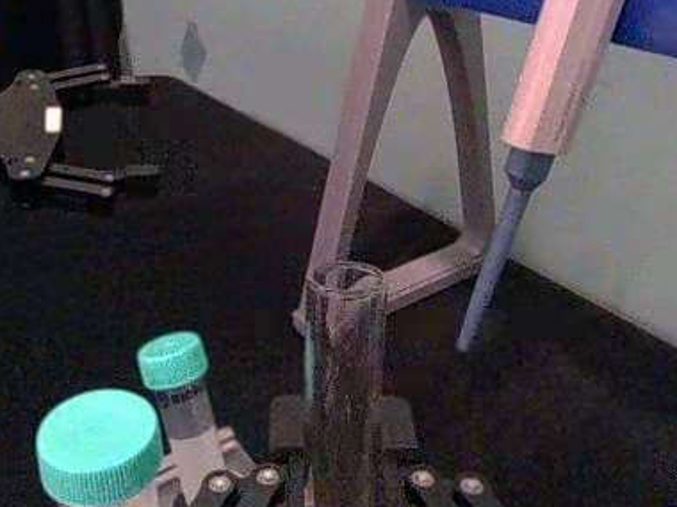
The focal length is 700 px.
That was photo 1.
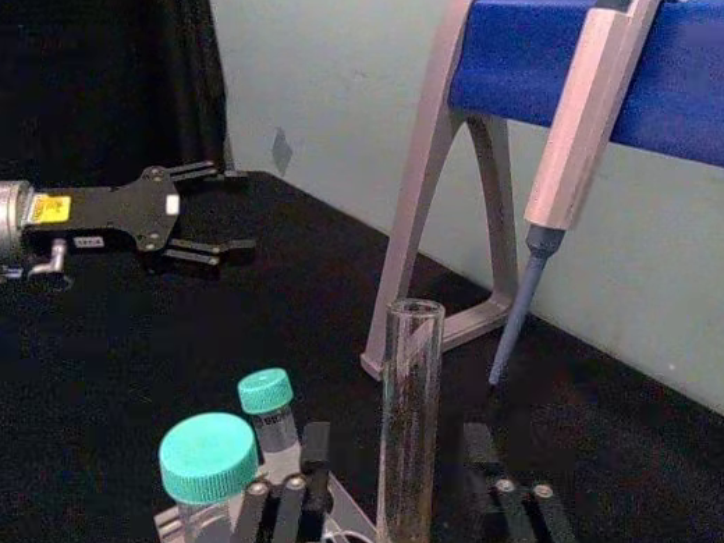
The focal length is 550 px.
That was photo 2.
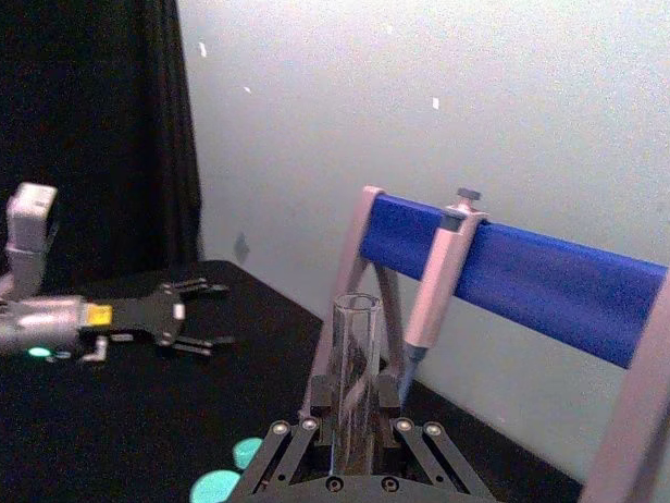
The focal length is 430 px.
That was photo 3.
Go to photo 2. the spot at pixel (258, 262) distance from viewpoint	62 cm
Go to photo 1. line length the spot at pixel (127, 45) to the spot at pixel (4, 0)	17 cm
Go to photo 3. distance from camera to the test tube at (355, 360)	14 cm
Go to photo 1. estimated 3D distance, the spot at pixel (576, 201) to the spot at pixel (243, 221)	25 cm
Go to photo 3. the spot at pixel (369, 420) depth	14 cm
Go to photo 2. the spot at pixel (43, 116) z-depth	87 cm
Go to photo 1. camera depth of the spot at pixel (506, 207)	30 cm
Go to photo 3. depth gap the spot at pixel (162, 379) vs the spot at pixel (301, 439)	44 cm
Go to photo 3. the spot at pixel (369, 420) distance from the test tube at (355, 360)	2 cm
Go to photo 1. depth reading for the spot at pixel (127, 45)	99 cm
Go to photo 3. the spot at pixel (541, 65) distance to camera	40 cm
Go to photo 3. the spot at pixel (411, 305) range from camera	58 cm
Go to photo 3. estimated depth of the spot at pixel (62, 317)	41 cm
